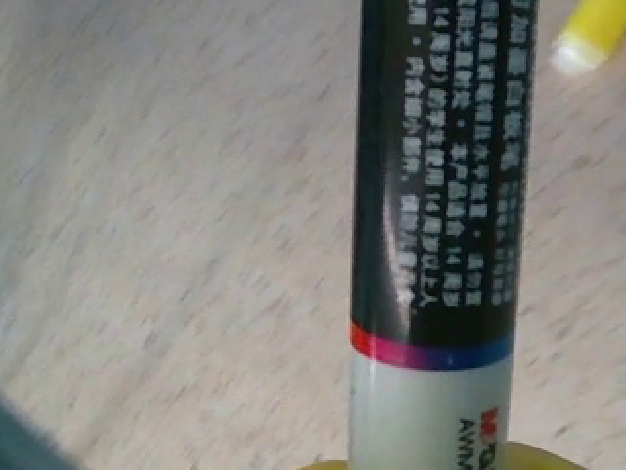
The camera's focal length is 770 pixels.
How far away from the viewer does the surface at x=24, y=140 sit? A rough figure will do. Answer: Its depth is about 41 centimeters.
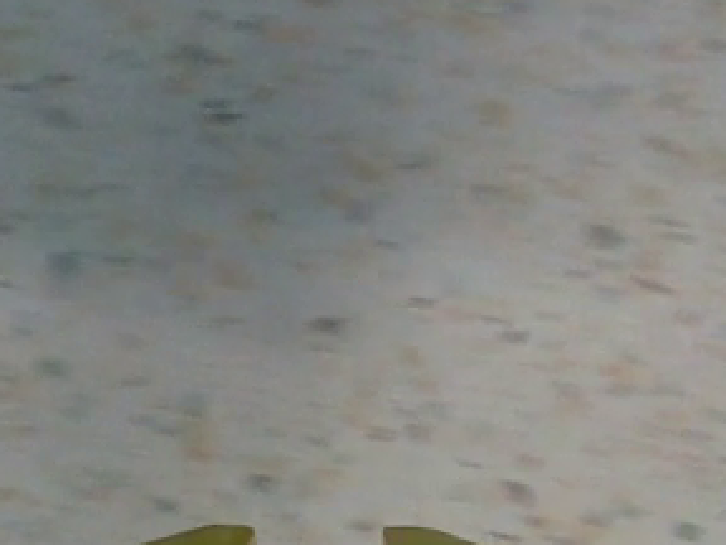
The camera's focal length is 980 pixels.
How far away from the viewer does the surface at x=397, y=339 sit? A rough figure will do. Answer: Its depth is about 14 centimeters.
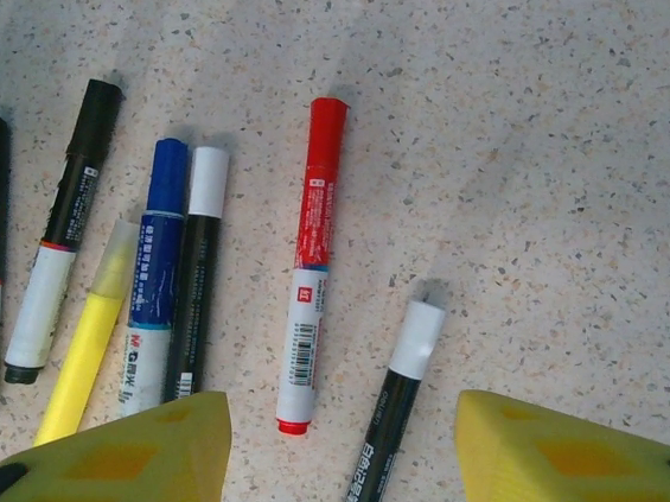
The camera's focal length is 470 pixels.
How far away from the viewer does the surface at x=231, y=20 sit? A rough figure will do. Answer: Its depth is about 22 centimeters.
